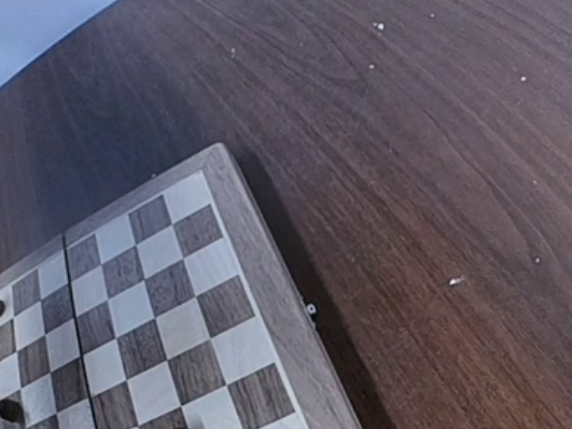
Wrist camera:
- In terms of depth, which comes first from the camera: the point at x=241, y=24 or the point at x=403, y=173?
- The point at x=403, y=173
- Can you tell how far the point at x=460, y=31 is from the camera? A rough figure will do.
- 0.39 meters
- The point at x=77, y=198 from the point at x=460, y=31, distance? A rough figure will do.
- 0.36 meters
